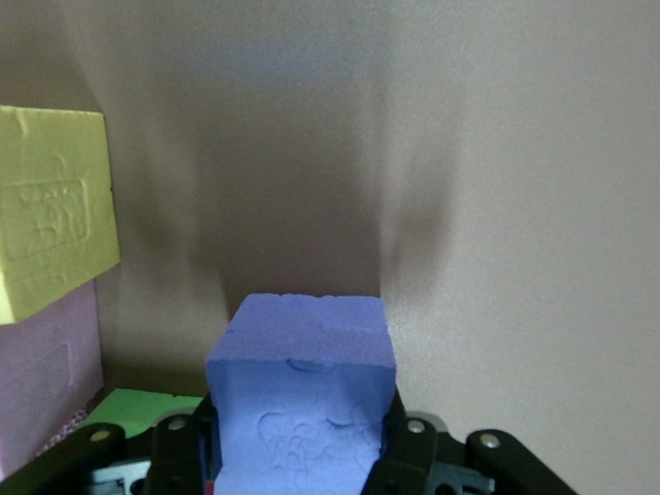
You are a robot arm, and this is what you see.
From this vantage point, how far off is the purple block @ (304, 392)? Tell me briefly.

4.8 in from the camera.

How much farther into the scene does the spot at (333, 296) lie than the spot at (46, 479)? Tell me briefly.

3.1 in.

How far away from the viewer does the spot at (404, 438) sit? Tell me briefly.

Estimated at 4.3 in.

